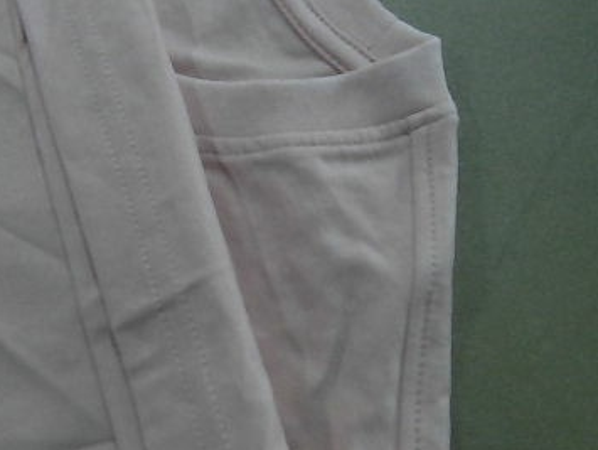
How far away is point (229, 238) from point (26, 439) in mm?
69

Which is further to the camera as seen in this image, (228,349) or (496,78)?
(496,78)

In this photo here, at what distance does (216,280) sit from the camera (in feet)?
0.633

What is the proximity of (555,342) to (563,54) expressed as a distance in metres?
0.079

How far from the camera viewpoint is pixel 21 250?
0.642ft

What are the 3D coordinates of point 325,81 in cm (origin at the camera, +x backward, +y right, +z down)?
(-21.1, 0.7, -3.8)

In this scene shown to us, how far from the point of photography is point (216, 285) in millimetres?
192

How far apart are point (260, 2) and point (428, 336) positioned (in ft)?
0.338

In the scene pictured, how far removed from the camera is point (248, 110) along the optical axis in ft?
0.683

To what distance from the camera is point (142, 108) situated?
0.682ft

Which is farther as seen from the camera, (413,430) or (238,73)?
(238,73)

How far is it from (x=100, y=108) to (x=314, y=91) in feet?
0.189

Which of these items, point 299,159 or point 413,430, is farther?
point 299,159

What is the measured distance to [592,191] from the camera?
202mm

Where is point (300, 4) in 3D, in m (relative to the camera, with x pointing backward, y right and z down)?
(-0.219, 0.000, -0.062)

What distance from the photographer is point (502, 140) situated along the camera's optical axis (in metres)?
0.207

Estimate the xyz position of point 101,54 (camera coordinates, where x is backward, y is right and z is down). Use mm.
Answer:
(-213, -54, -47)

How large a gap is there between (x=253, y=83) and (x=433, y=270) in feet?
0.227

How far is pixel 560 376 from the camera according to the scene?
187 millimetres

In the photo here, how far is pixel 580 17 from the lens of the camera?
0.719 ft
